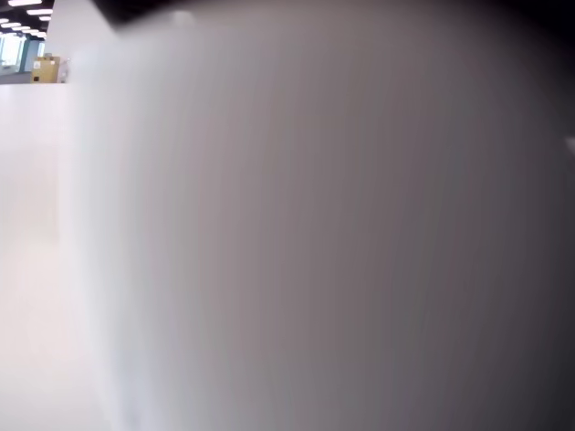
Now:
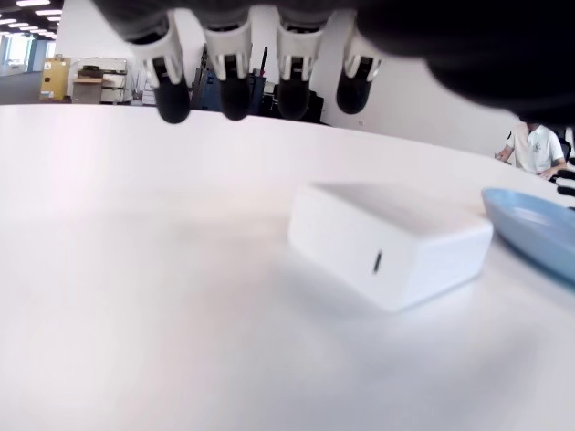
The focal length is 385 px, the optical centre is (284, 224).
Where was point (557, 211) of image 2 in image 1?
out of view
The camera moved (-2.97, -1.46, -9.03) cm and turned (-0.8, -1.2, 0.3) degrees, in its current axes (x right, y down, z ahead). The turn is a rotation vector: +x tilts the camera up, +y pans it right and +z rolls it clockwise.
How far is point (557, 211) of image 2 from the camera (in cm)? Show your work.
Same point in image 1: out of view, so can't triangulate
Depth: about 26.3 cm
